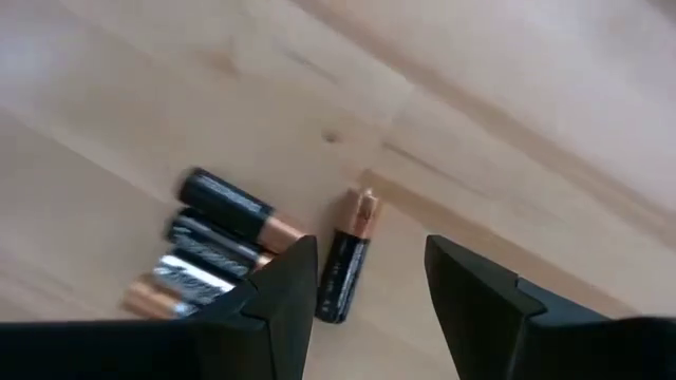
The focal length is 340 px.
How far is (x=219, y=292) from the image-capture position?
0.12 m

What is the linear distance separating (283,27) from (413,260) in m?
0.10

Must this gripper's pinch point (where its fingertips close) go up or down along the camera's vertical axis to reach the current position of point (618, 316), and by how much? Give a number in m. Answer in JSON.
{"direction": "down", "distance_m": 0.032}

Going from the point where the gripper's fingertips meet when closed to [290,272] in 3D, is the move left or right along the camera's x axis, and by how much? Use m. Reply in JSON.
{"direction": "left", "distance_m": 0.022}

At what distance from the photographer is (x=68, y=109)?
124 millimetres

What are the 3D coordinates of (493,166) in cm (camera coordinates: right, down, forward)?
(5.8, -1.0, 13.2)

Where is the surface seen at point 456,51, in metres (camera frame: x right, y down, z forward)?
(0.043, -0.053, 0.127)

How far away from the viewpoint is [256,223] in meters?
0.12

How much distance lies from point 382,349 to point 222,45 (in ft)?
0.43

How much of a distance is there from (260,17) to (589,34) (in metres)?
0.12

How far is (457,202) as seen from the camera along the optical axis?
0.434ft

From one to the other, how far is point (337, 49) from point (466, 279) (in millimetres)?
92

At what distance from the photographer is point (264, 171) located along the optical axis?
0.13 m

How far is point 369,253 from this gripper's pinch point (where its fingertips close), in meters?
0.02

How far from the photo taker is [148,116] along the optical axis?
0.412ft

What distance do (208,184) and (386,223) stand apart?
2.62 inches

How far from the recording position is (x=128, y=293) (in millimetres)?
130

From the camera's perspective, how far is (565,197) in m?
0.13

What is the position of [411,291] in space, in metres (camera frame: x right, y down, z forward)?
(0.027, 0.039, 0.135)

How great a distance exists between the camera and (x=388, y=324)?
0.14m

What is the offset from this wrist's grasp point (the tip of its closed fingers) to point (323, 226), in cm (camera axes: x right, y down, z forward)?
(-1.8, -0.5, 2.2)
